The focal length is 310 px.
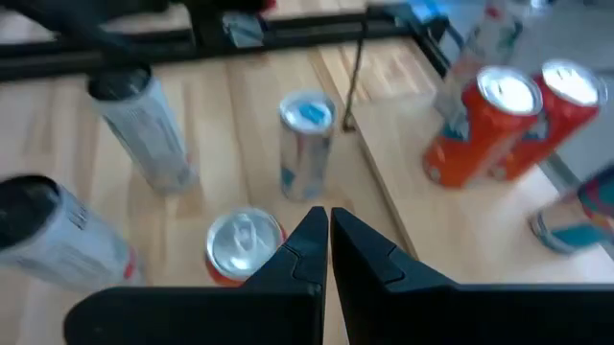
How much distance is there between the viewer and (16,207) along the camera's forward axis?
195 mm

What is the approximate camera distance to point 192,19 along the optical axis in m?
0.486

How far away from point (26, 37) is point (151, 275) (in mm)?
492

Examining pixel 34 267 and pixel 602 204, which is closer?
pixel 34 267

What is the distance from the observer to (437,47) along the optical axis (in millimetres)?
550

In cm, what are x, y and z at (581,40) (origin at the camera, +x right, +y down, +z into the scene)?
(190.5, -88.2, 212.3)

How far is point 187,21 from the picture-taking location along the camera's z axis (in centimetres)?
57.2

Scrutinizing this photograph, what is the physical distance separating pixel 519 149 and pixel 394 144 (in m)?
0.128

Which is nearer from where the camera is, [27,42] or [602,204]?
[602,204]

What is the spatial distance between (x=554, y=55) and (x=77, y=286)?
2678 mm

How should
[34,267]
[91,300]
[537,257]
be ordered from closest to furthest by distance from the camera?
[91,300] → [34,267] → [537,257]

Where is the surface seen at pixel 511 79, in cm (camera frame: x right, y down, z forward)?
(18.3, -7.9, 27.2)

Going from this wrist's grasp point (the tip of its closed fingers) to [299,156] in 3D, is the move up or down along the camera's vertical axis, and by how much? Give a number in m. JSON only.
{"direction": "up", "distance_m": 0.030}

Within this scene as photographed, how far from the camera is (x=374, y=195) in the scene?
39.0 centimetres

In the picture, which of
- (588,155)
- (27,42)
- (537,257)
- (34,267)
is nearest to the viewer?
(34,267)

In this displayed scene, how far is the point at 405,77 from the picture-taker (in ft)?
1.717

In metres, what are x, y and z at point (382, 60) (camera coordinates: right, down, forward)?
(0.135, -0.189, 0.544)

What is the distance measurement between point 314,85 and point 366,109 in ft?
0.405

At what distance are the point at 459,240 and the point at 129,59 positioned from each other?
522 millimetres

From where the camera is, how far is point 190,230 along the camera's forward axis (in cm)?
35.4

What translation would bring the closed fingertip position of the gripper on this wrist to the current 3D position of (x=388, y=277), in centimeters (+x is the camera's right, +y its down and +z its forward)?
(0.6, 0.3, -4.9)

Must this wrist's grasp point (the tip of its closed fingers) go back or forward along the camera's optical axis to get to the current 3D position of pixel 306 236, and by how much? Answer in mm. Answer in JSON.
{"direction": "back", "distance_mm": 29}

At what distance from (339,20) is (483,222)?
43.8cm

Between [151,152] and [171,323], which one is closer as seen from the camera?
[171,323]

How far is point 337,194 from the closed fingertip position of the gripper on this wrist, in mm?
283

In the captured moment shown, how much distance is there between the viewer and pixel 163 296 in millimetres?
35

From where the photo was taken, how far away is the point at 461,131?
0.933ft
